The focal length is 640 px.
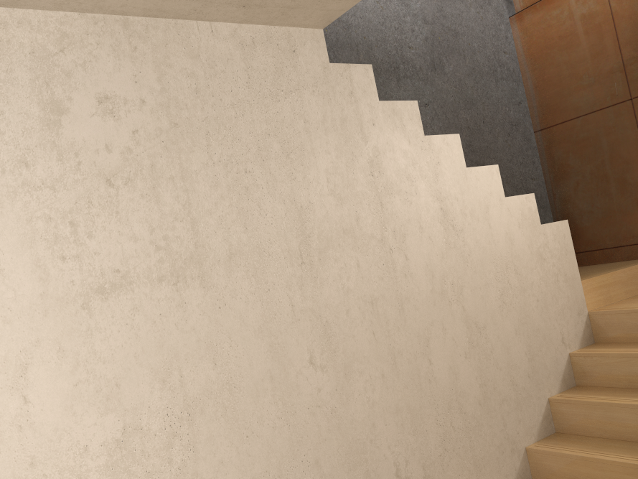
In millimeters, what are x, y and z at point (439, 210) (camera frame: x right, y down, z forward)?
(592, -141, 3132)

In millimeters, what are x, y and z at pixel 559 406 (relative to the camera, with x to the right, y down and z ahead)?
(1243, 864, 3319)

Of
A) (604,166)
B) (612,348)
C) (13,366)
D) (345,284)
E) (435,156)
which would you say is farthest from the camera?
(604,166)

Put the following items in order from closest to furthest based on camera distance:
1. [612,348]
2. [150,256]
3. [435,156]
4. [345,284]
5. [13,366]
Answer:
1. [13,366]
2. [150,256]
3. [345,284]
4. [435,156]
5. [612,348]

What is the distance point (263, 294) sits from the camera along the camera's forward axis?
2.52 metres

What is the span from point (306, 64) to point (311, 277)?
947mm

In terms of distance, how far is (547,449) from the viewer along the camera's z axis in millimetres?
3121

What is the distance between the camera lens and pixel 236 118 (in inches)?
101

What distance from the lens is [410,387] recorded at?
9.41 feet

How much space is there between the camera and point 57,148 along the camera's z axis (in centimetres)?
216

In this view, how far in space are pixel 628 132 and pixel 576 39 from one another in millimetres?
781

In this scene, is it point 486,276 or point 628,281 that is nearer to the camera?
point 486,276

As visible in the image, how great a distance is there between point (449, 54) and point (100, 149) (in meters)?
3.04

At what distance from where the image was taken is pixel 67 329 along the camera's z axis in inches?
82.6

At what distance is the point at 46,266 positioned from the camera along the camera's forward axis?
6.85 feet

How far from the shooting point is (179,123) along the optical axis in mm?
2428

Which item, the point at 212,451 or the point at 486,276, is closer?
the point at 212,451

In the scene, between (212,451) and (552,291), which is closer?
(212,451)

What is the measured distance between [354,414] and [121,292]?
3.61 ft

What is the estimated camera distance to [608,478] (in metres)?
2.86

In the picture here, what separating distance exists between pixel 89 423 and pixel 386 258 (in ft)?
4.70

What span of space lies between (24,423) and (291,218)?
1.23 m

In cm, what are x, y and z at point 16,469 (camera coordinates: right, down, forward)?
(-93, 71, 196)
